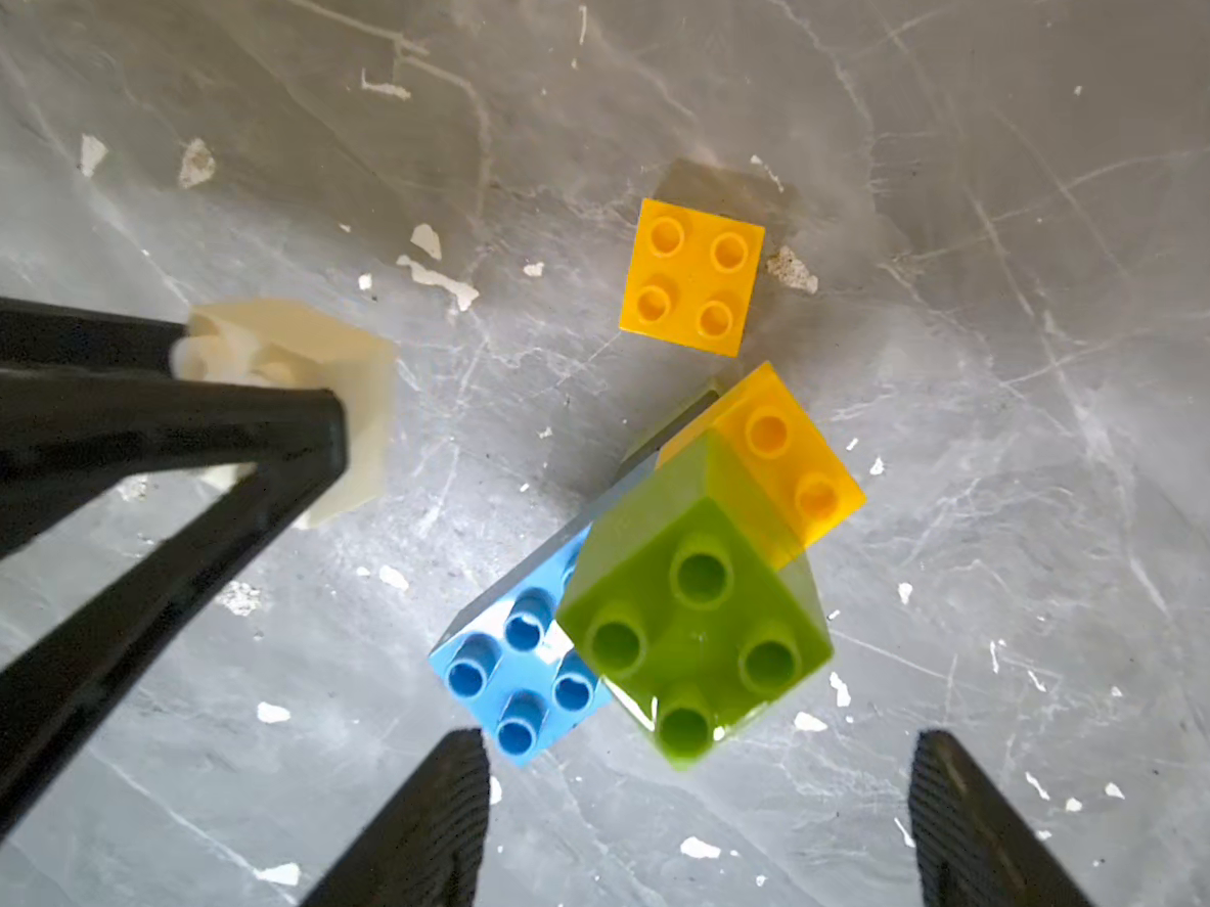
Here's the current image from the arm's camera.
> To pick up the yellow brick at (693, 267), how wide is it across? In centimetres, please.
3.1 centimetres
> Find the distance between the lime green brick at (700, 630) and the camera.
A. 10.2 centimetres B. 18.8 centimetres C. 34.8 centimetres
A. 10.2 centimetres
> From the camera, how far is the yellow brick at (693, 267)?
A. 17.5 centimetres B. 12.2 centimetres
A. 17.5 centimetres
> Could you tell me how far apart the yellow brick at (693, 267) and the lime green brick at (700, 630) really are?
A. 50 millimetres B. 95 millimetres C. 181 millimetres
B. 95 millimetres
